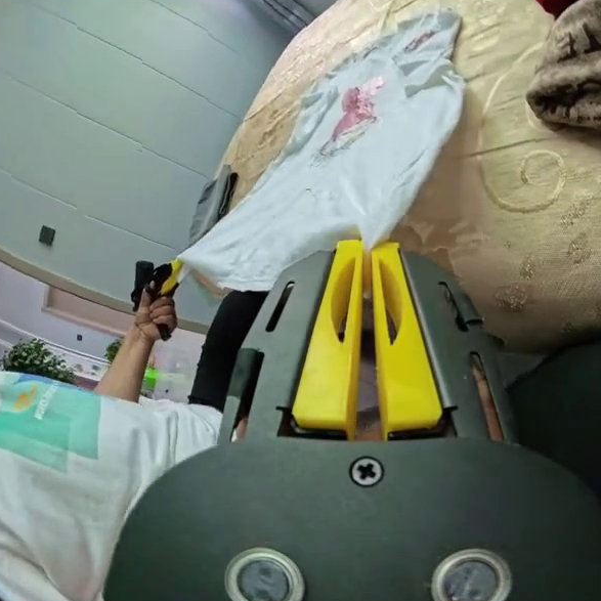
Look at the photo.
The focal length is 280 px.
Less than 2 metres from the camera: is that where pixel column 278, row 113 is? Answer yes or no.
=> Yes
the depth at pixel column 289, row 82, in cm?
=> 133.9 centimetres.
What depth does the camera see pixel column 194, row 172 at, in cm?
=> It's roughly 243.4 centimetres from the lens.
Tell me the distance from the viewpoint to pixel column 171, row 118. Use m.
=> It's roughly 2.197 metres from the lens.
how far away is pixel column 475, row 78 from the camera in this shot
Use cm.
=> Depth: 39.1 centimetres.
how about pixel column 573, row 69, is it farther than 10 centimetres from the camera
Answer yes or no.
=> Yes
